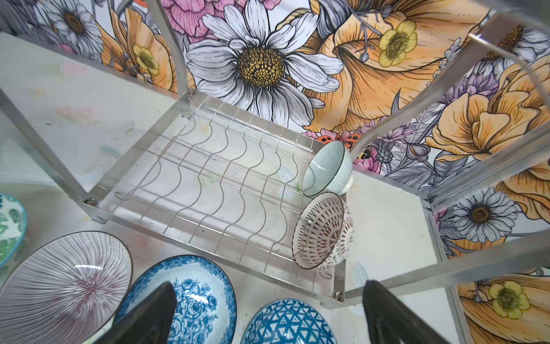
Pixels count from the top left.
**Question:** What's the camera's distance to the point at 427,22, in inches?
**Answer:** 12.1 in.

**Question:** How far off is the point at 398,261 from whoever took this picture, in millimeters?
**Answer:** 394 mm.

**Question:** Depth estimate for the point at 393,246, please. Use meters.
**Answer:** 0.411 m.

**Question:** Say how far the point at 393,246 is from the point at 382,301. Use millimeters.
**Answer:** 407 mm.

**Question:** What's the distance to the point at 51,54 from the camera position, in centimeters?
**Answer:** 45.5 cm.

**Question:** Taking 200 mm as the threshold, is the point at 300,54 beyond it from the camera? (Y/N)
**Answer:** Y.

